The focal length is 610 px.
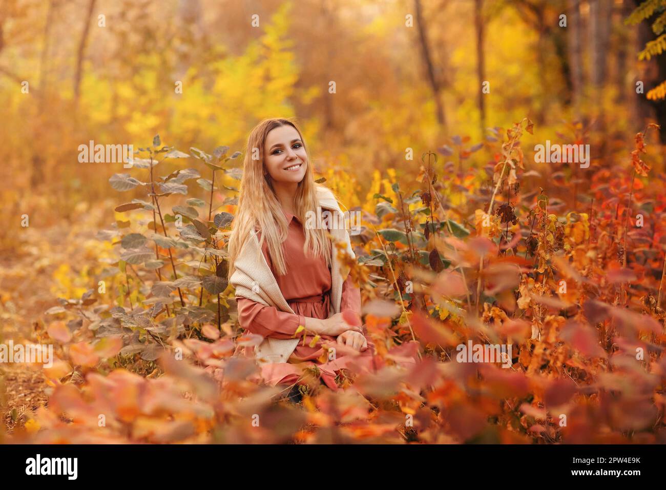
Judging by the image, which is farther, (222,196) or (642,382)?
(222,196)

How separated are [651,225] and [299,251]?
6.60 feet

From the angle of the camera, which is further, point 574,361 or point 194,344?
point 574,361

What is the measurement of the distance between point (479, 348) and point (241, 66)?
8673 mm

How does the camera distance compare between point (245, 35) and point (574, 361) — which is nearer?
point (574, 361)

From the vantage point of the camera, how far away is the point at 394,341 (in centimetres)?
252

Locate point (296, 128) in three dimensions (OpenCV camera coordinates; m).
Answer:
(-0.15, -0.48, 2.47)

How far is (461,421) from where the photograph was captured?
3.67 ft

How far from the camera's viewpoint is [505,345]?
2092 mm

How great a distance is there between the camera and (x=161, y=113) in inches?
328

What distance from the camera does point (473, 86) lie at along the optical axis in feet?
46.7

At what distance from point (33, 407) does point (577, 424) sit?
2236mm

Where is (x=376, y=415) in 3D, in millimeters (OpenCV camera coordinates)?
(117, 457, 1619)

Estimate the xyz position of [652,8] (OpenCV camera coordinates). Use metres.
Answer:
(1.40, -1.04, 2.65)

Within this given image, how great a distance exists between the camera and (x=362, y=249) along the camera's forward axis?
291 centimetres

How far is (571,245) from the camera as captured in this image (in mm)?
2500

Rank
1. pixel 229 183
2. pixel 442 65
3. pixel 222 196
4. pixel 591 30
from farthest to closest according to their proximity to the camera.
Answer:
pixel 442 65
pixel 591 30
pixel 229 183
pixel 222 196

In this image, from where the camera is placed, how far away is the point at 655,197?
12.4ft

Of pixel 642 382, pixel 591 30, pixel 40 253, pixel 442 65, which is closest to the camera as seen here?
pixel 642 382

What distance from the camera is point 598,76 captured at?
29.2 ft

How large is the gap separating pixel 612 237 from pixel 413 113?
10.2 meters

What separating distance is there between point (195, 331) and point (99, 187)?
4.57 m

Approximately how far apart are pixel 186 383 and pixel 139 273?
2609 millimetres
